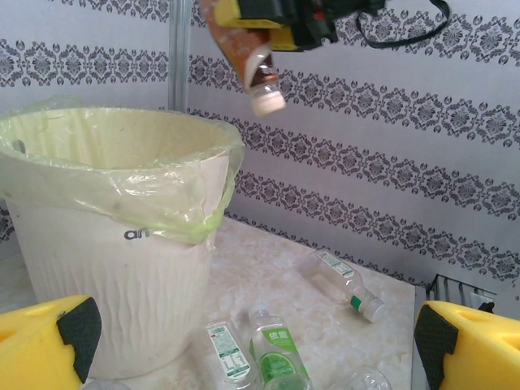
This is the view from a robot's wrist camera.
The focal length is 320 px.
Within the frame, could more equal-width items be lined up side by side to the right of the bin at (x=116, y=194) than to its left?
yes
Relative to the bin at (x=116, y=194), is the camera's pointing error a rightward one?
yes
